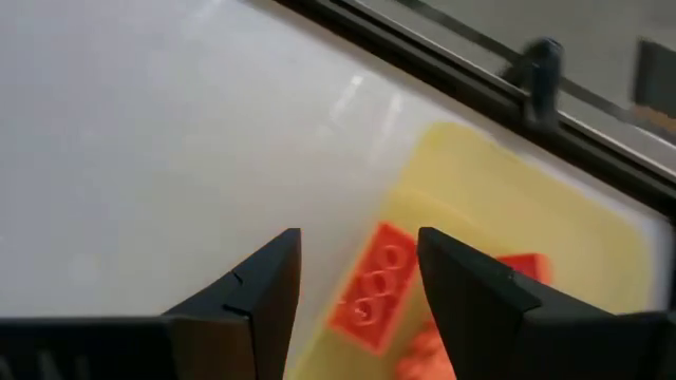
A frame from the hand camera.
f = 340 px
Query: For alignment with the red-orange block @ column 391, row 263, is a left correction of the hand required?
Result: No
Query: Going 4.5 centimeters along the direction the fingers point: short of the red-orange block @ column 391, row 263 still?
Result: Yes
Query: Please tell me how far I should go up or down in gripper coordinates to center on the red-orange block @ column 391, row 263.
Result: Down: 4.9 centimeters
